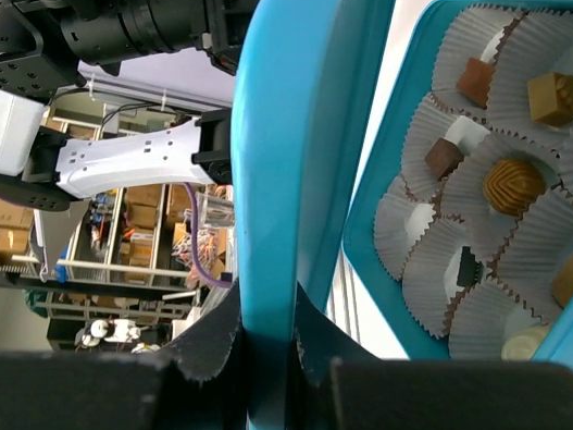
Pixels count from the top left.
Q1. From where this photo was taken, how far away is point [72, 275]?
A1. 377.5 centimeters

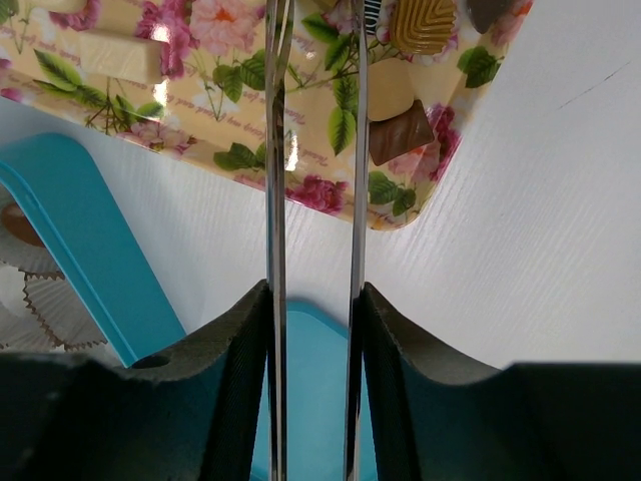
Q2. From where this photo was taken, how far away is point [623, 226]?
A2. 23.0 centimeters

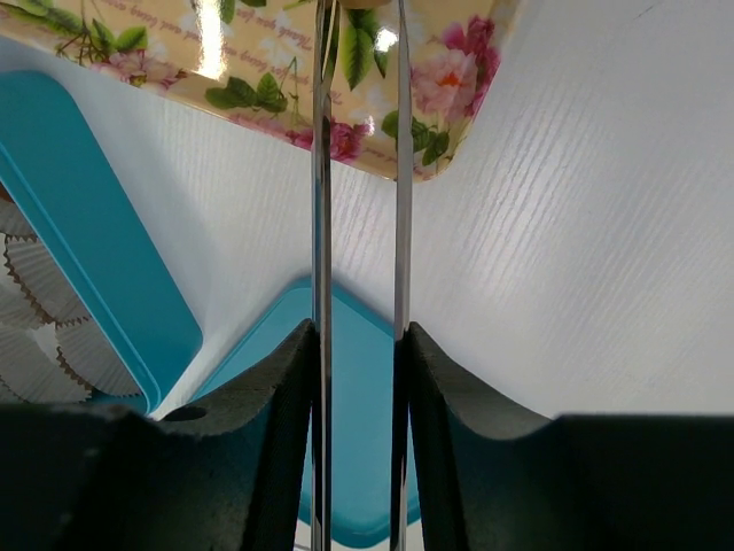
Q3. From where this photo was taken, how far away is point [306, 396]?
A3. 10.9 centimeters

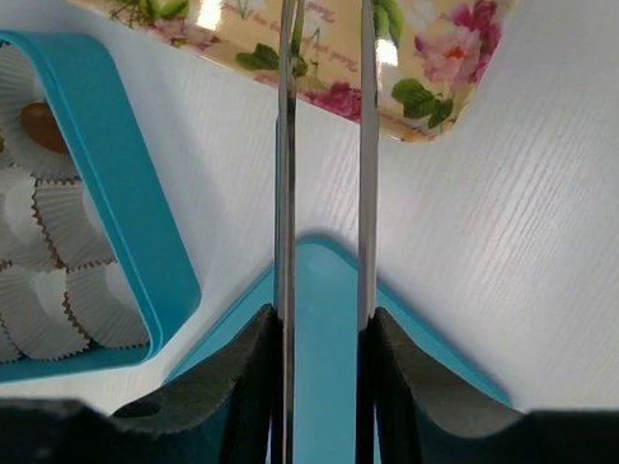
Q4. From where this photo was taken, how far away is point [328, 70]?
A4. 25.9 centimeters

